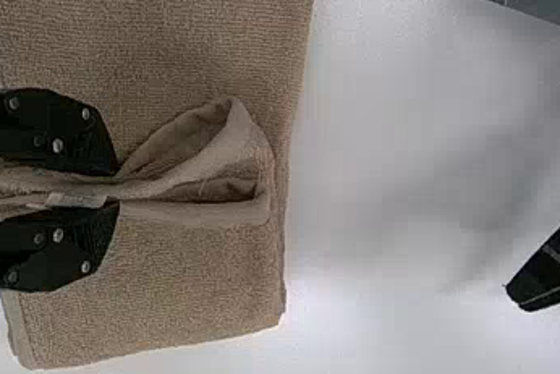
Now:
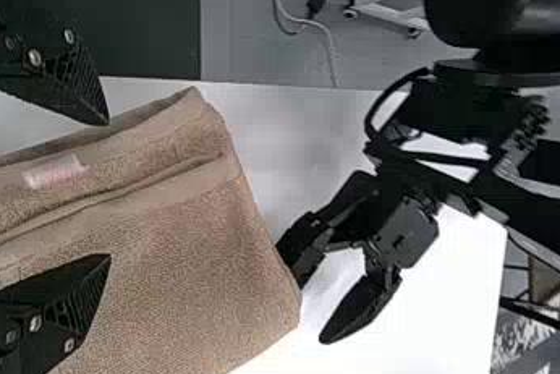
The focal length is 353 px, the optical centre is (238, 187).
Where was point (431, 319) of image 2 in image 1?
[516, 362]
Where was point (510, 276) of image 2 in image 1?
out of view
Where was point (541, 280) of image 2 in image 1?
out of view
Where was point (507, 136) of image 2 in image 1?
out of view
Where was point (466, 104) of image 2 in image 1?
out of view
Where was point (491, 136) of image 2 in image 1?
out of view
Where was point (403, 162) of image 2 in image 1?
out of view
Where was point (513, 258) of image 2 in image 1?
out of view
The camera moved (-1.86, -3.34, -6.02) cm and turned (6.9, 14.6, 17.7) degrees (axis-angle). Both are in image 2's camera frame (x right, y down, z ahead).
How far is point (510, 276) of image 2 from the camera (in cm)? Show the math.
In image 1: out of view, so can't triangulate
Depth by eye ≈ 246.0 cm
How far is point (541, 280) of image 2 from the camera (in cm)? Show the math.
In image 1: out of view, so can't triangulate
Depth by eye ≈ 177.8 cm
